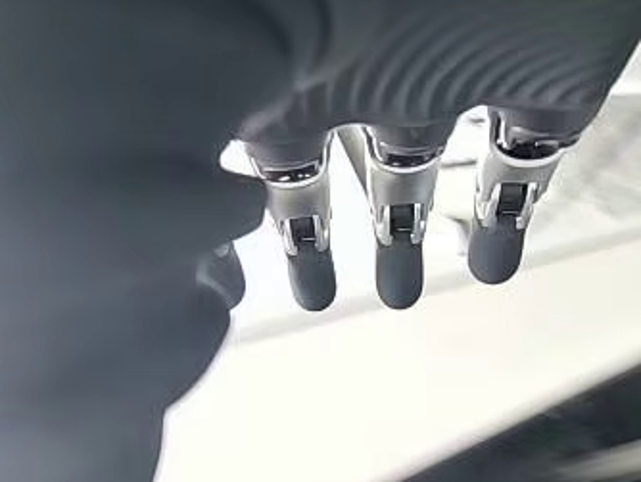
Taking depth into account, pixel (344, 83) and pixel (469, 43) are 1.6 cm apart.
The scene depth at pixel (469, 43) is 7.8 cm.
Depth comparison of pixel (344, 83) and pixel (45, 169): the farther is pixel (344, 83).
